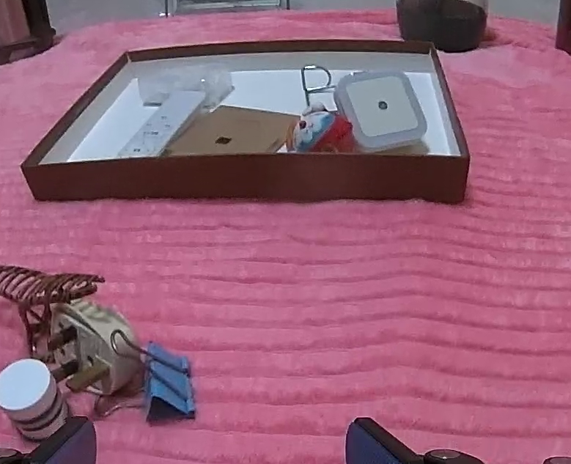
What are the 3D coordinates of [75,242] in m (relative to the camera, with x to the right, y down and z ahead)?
(-0.147, 0.006, 0.367)

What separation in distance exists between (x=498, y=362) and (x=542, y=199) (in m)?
0.176

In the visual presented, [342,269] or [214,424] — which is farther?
[342,269]

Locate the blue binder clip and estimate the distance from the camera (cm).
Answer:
(170, 381), 25.2 cm

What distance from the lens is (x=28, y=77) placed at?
2.249ft

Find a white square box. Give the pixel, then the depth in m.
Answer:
(381, 110), 0.419 m

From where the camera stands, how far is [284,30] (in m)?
0.719

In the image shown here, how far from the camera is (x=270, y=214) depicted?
38.1 centimetres

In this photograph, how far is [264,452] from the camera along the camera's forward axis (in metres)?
0.232

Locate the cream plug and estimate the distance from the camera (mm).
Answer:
[91,347], 256 mm

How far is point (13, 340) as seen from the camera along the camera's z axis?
29.0cm

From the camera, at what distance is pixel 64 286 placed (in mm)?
262

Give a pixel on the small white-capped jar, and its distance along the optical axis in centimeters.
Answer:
[29, 398], 22.5 centimeters

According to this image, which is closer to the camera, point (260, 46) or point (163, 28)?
point (260, 46)

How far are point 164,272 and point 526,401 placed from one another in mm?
225

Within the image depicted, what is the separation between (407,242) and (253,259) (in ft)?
0.325

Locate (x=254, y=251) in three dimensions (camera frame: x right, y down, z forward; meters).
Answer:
(-0.019, 0.013, 0.348)

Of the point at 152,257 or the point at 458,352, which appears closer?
the point at 458,352

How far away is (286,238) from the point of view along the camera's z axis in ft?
1.171

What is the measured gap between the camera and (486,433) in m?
0.233

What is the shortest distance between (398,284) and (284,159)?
0.387 ft

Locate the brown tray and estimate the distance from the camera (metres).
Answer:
(245, 182), 0.387 metres

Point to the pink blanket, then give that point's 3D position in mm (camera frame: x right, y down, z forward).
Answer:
(553,317), at (159, 46, 291)
